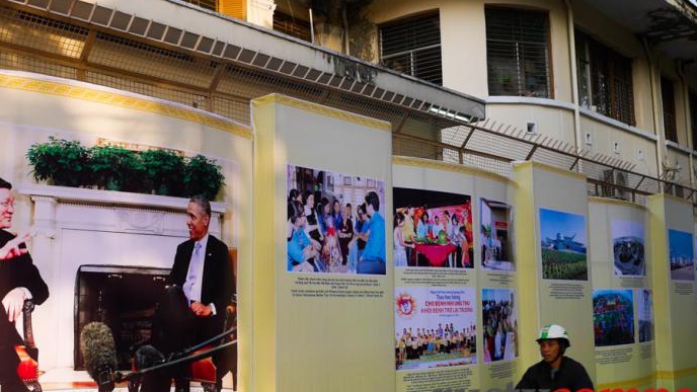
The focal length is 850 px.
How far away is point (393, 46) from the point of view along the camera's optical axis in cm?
1680

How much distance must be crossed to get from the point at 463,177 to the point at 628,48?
12.2 meters

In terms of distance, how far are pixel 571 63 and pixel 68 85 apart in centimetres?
1298

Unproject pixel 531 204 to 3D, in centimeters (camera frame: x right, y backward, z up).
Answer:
(207, -956, -9)

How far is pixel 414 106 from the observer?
10422 millimetres

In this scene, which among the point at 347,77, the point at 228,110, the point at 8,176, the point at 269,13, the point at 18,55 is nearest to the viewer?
the point at 8,176

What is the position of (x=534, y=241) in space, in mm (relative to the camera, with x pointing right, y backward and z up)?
(2080, -9473, -510)

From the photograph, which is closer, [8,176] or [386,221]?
[8,176]

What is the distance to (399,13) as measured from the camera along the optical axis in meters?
16.5

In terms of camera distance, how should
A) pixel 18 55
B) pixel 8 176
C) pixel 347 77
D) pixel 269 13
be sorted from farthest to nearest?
1. pixel 269 13
2. pixel 347 77
3. pixel 18 55
4. pixel 8 176

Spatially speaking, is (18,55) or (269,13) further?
(269,13)

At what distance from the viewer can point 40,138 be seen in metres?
5.15

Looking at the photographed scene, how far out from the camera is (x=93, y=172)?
5.38 m

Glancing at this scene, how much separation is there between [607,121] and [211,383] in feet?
44.8

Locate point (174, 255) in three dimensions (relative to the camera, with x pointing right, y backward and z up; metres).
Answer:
(-1.18, -5.74, -0.40)

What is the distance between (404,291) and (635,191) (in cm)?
600

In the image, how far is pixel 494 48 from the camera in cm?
1624

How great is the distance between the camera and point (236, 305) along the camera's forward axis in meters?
6.21

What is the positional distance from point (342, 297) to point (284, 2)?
9.74 m

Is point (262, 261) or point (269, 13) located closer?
point (262, 261)

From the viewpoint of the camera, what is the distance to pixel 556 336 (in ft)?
24.3

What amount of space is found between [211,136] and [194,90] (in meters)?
0.83

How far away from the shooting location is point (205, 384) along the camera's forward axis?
232 inches
